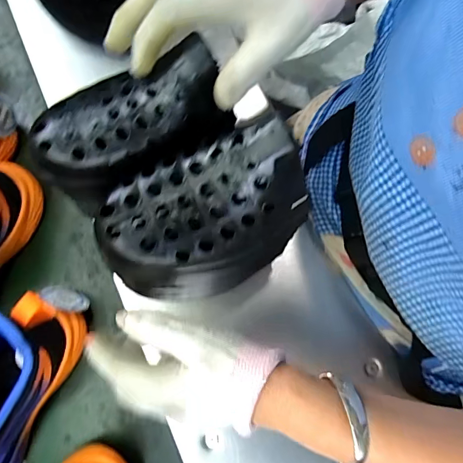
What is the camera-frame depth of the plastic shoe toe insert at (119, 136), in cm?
26.5
